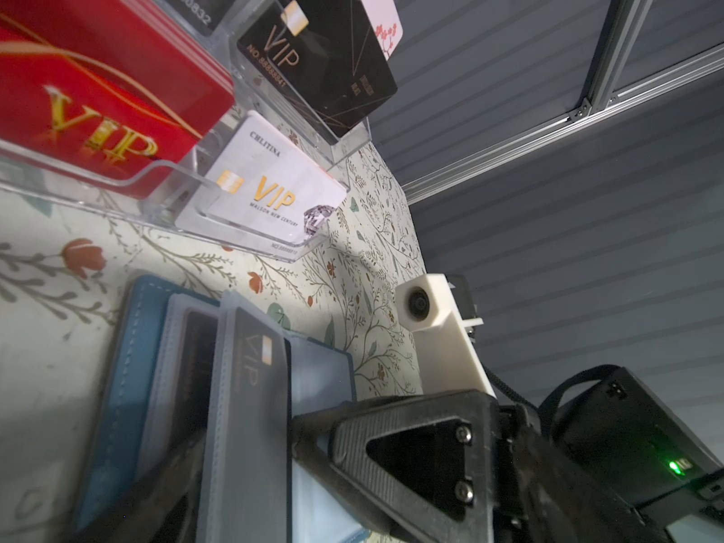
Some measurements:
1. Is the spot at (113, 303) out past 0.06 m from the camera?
yes
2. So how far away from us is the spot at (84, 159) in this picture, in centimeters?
9.6 cm
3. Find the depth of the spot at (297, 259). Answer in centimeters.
20.7 cm
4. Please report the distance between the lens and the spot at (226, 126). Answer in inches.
4.5 in
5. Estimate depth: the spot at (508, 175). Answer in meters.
0.739 m
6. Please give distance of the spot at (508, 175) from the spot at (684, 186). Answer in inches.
12.4 in
